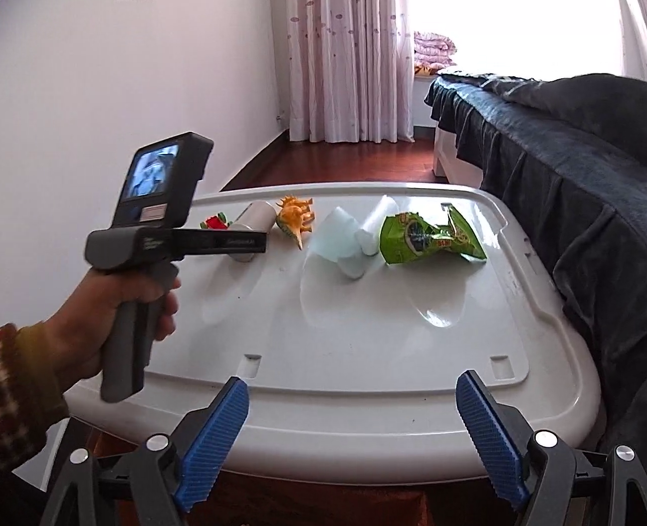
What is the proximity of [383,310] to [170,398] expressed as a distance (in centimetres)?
22.5

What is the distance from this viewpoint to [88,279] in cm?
15.7

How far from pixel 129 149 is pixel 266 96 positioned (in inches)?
46.98

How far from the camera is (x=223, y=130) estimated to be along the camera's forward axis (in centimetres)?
126.5

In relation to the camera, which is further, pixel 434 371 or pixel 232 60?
pixel 232 60

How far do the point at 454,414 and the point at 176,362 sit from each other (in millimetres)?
260

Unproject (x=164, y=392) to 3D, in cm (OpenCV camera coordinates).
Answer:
(-15.3, 11.6, 24.4)

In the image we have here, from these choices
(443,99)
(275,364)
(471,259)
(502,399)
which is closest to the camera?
(502,399)

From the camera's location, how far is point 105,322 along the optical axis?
0.161 meters

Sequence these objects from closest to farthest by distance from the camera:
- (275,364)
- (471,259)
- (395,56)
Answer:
(275,364) < (471,259) < (395,56)

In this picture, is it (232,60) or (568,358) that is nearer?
(568,358)

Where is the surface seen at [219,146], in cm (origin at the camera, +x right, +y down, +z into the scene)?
(-46.5, -52.0, 124.6)

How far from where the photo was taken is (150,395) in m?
0.241

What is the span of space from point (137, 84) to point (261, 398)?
0.956 m

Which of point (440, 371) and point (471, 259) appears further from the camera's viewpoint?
point (471, 259)

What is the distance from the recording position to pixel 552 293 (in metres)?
0.278

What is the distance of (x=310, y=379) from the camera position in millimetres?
245

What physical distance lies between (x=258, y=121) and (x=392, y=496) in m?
1.804

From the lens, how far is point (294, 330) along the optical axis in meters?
0.293

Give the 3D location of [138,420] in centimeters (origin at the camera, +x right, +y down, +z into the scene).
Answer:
(-17.1, 13.3, 21.4)

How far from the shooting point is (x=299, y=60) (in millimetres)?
1661

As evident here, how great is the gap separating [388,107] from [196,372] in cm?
193.3

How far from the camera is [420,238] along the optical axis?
323 mm
